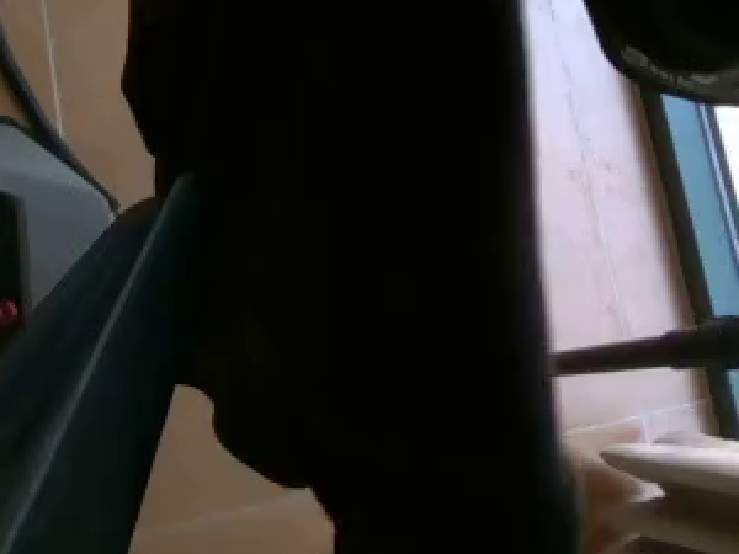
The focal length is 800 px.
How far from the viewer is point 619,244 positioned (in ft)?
4.265

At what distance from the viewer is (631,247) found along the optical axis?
4.273ft

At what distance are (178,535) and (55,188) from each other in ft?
1.776

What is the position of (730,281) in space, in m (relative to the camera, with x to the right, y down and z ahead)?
(0.612, 0.009, 1.301)

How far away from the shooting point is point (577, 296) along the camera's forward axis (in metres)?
1.278

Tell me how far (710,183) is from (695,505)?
0.531 m

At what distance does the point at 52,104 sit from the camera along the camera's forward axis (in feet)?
3.849

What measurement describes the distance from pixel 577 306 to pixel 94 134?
78.5 cm

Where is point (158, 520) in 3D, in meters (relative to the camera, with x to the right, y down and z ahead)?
(-0.299, 0.348, 1.173)

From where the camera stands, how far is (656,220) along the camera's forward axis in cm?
131.6

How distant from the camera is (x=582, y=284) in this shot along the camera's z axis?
4.207 feet

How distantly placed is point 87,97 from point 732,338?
3.315 feet

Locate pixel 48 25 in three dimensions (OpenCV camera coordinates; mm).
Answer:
(-469, -369, 1187)

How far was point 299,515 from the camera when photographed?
1197 mm

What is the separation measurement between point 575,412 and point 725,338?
89.5 centimetres

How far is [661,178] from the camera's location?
4.351 feet

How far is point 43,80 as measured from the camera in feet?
3.859
